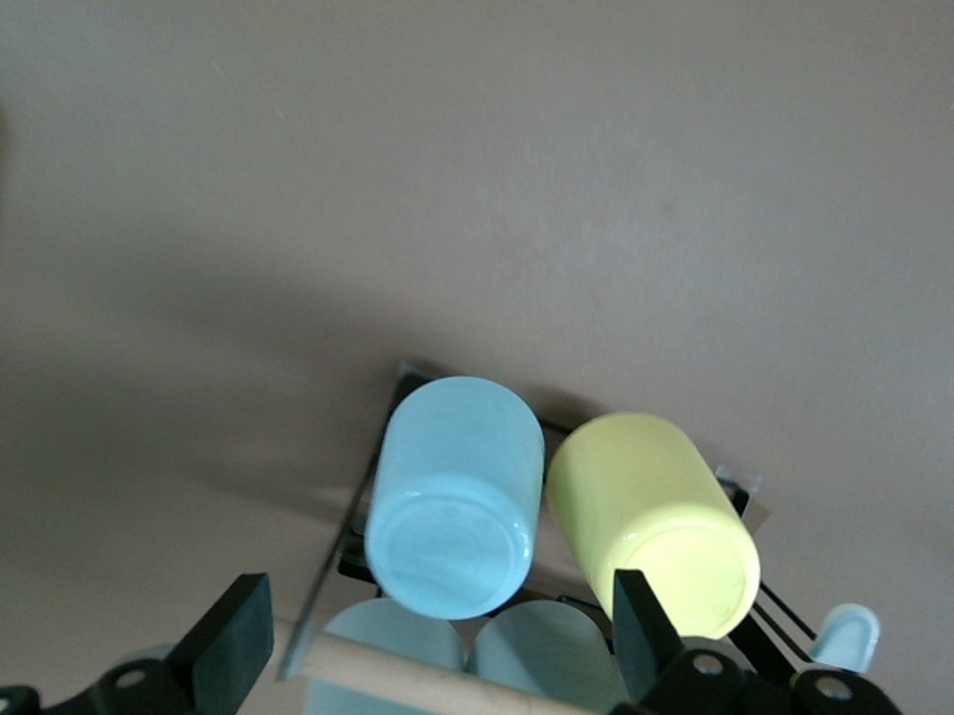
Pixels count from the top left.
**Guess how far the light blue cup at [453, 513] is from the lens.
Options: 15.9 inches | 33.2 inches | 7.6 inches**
7.6 inches

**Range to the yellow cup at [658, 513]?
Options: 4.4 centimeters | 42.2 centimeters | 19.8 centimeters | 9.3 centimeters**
19.8 centimeters

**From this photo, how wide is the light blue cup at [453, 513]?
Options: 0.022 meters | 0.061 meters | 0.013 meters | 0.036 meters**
0.061 meters

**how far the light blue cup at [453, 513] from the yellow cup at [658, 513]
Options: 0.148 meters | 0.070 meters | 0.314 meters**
0.070 meters

